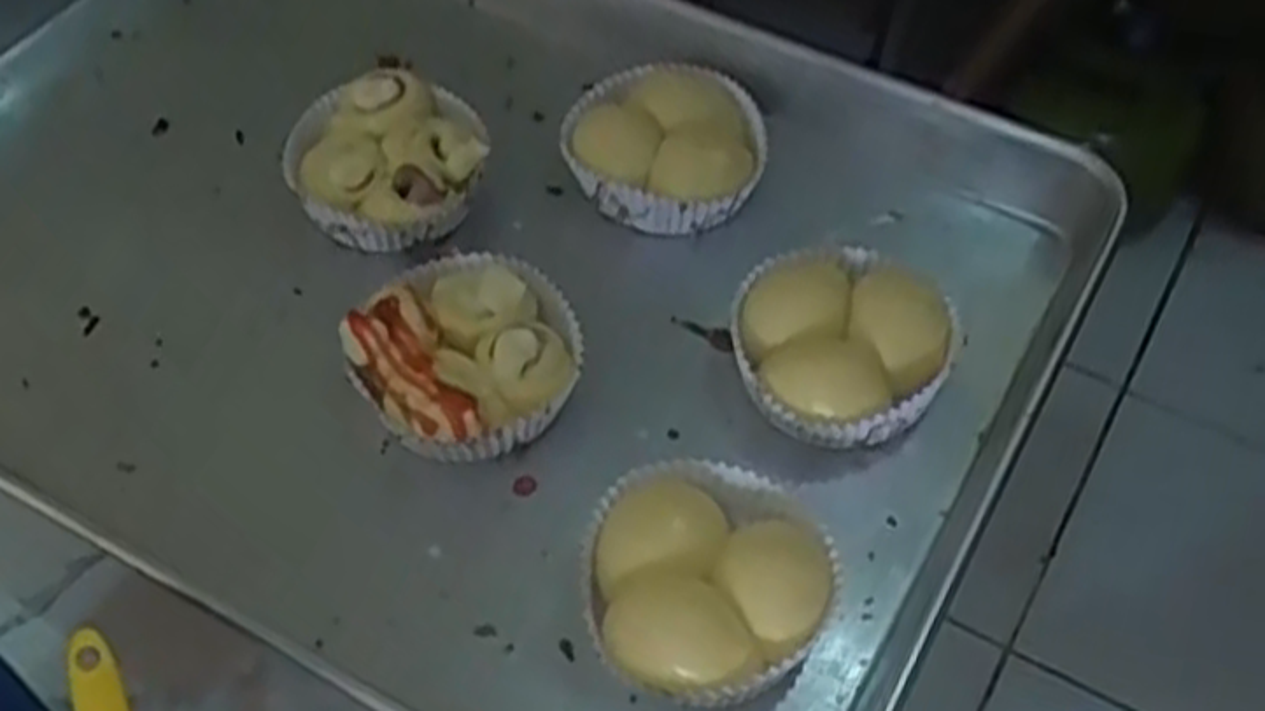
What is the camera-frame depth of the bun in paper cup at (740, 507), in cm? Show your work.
Edge pixels: (579, 584), (843, 584)
Actual size across the view ≈ 10.5 cm
Apparent size = 843 - 579 = 264 px
Focal length ≈ 1300 px
Distance = focal length × actual size / apparent size = 1300 × 10.5 / 264 = 51.7 cm
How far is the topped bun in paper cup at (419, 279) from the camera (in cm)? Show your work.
Edge pixels: (344, 364), (584, 362)
Actual size across the view ≈ 10.8 cm
Apparent size = √((584 - 344)² + (364 - 362)²) = 240 px
Distance = focal length × actual size / apparent size = 1300 × 10.8 / 240 = 58.5 cm
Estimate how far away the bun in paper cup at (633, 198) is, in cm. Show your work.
Edge pixels: (559, 146), (768, 146)
Actual size across the view ≈ 10.6 cm
Apparent size = 768 - 559 = 209 px
Distance = focal length × actual size / apparent size = 1300 × 10.6 / 209 = 65.9 cm
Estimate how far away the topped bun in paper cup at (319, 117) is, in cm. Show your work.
Edge pixels: (287, 138), (487, 138)
Actual size across the view ≈ 10.2 cm
Apparent size = 487 - 287 = 200 px
Distance = focal length × actual size / apparent size = 1300 × 10.2 / 200 = 66.3 cm
